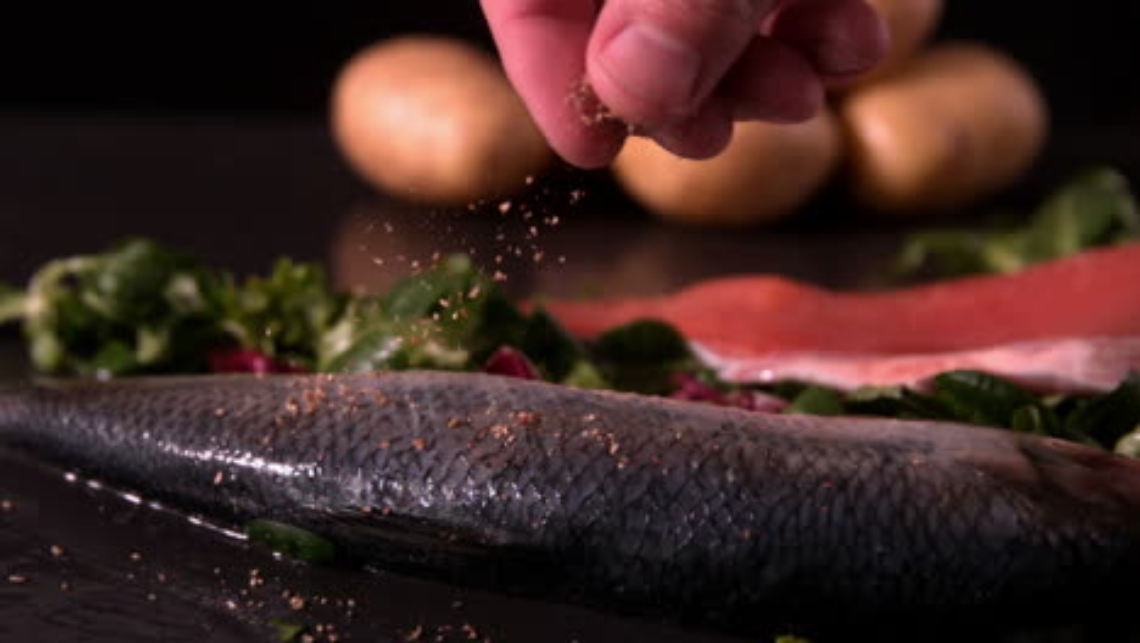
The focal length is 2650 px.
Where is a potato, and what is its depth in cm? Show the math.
Position in the image: (734, 174)
Endpoints: (627, 191), (839, 157)
Size in pixels = √((839 − 627)² + (191 − 157)²) = 215 px
Real size ≈ 7.6 cm
Distance = focal length × real size ÷ size in pixels = 2650 × 7.6 ÷ 215 = 93.7 cm
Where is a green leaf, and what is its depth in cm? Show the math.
Position in the image: (425, 325)
Endpoints: (320, 347), (512, 305)
Size in pixels = √((512 − 320)² + (347 − 305)²) = 197 px
Real size ≈ 5.0 cm
Distance = focal length × real size ÷ size in pixels = 2650 × 5.0 ÷ 197 = 67.3 cm
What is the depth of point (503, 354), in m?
0.669
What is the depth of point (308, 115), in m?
1.184
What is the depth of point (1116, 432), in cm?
65.8
